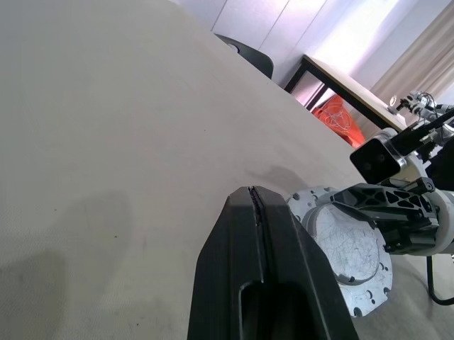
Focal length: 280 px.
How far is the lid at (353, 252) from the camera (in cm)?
18.7
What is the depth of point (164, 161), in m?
0.223
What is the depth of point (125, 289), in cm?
13.8
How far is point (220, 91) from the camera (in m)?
0.399
